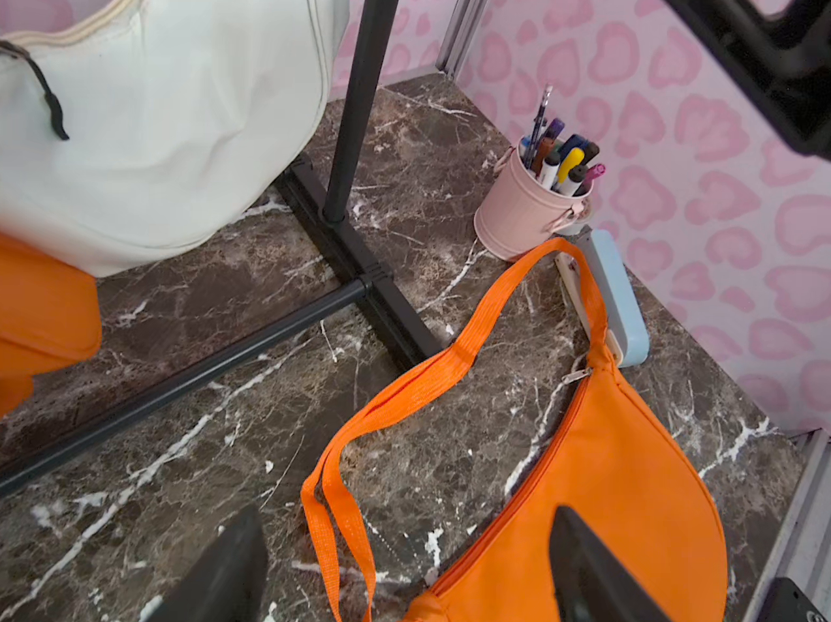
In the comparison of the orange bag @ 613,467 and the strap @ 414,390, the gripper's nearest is the strap.
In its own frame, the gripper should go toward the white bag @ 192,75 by 12.4 cm to the left and 7.2 cm up.
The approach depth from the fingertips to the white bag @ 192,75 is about 21.4 cm.
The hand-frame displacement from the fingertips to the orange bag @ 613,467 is 19.4 cm to the right, 24.5 cm down and 23.0 cm forward.
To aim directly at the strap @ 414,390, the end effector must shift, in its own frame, down.
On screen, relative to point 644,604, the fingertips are higher.
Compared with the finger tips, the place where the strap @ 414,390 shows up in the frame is higher.
